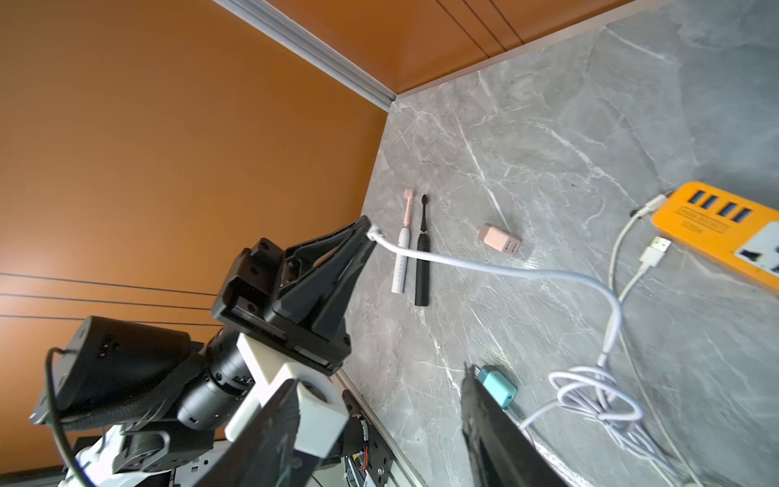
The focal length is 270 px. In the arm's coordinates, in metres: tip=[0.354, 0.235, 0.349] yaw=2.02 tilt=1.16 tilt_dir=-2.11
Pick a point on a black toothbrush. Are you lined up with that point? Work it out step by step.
Black toothbrush: at (422, 270)
Spot straight below the gripper: (635, 376)
Gap right in the picture ≈ -0.271 m
Gap up in the picture ≈ 0.167 m
Picture right, in the arm's axes = (cos(yaw), sin(yaw)) = (cos(2.02), sin(2.02)) = (-0.434, 0.901)
Picture up, in the arm's axes = (-sin(yaw), cos(yaw)) = (-0.901, -0.434)
Move = gap right × picture right + gap up × picture up = -0.271 × (-0.434, 0.901) + 0.167 × (-0.901, -0.434) = (-0.033, -0.317) m
New position = tip + move = (0.354, 0.235) + (-0.033, -0.317) = (0.321, -0.082) m
Distance to move = √((-0.033)² + (-0.317)²) = 0.319 m
Lined up (within 0.02 m)? 0.319 ≥ 0.02, so no
